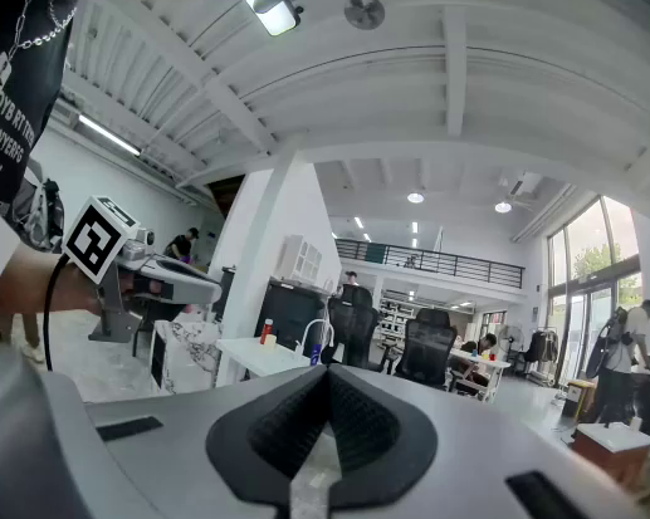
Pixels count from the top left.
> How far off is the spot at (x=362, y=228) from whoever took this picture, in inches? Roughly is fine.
326 inches
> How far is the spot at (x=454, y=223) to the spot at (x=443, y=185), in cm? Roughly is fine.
153 centimeters
